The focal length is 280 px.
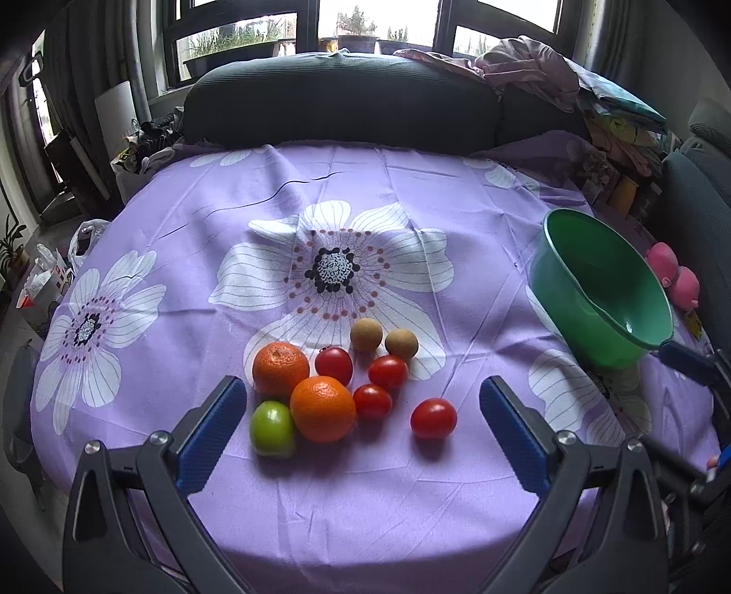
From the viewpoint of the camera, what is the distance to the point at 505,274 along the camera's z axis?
250mm

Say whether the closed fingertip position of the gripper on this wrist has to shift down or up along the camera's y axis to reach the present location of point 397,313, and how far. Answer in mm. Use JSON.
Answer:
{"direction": "up", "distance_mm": 22}

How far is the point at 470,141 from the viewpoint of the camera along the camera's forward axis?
0.530m

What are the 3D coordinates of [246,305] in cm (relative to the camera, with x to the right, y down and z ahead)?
(-10.4, 0.6, 22.6)

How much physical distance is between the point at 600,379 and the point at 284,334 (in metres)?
0.315

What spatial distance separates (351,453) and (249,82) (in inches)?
27.16

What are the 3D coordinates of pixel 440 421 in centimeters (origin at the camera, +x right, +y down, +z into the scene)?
(4.8, 8.0, 16.8)

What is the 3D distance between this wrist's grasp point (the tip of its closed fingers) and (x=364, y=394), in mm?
61

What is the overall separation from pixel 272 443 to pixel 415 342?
13.1cm

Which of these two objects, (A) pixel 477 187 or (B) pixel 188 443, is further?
(A) pixel 477 187

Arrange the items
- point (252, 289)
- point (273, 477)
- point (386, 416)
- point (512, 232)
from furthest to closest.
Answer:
point (512, 232) > point (252, 289) > point (386, 416) > point (273, 477)

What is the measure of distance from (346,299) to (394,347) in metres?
0.067

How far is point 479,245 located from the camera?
10.93 inches

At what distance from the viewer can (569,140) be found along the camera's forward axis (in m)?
0.455

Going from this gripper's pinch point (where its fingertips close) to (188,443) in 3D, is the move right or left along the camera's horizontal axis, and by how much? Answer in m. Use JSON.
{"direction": "left", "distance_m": 0.053}

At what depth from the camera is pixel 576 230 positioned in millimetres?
282

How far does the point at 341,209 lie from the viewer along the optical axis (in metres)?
0.327

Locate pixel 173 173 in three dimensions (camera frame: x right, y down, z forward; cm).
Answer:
(-38.5, -25.0, 42.0)

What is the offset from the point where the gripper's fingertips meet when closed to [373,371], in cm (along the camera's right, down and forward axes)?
(0.5, 1.8, 6.9)

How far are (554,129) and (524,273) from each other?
47.0 centimetres

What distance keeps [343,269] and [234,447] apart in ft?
0.593

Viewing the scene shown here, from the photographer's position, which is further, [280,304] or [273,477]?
[280,304]

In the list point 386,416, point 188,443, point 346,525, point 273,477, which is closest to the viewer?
point 188,443

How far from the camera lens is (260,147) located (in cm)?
49.6

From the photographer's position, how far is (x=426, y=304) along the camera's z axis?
9.98 inches

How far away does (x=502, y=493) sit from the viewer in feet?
0.447

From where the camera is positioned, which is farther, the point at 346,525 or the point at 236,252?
the point at 236,252
